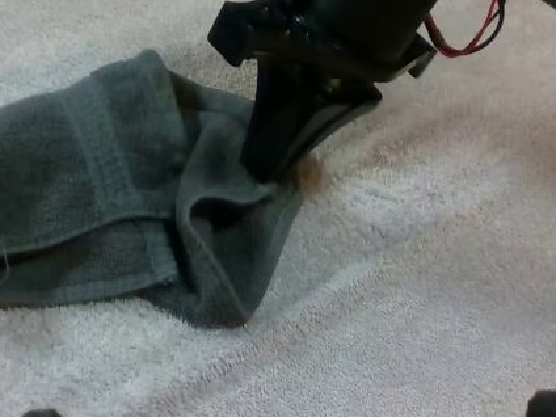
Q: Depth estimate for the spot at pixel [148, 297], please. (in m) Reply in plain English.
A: The distance from the camera to the spot at pixel [148, 297] is 0.394 meters.
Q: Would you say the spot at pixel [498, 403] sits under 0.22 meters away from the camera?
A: no
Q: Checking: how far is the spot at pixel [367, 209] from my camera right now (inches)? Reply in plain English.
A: The estimated depth of the spot at pixel [367, 209] from the camera is 18.5 inches.
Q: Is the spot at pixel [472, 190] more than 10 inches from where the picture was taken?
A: yes
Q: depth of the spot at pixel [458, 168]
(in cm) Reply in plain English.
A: The spot at pixel [458, 168] sits 51.3 centimeters from the camera.
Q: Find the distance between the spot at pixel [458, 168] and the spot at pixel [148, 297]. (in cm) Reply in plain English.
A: Going straight from the spot at pixel [458, 168] to the spot at pixel [148, 297] covers 22.6 centimeters.
